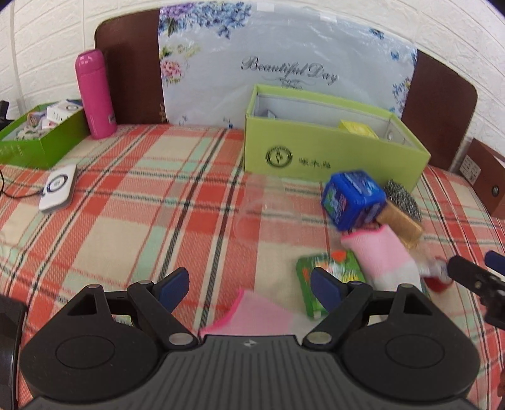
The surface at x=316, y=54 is 167 mm above the work surface.
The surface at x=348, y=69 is 151 mm above the work surface.
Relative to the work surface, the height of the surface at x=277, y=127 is 81 mm.
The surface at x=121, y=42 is 187 mm above the work surface.
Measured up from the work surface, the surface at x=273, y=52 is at 156 mm.
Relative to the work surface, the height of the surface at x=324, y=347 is 144 mm.
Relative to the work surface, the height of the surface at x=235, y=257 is 0 mm.
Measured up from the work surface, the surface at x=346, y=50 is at 188 mm.
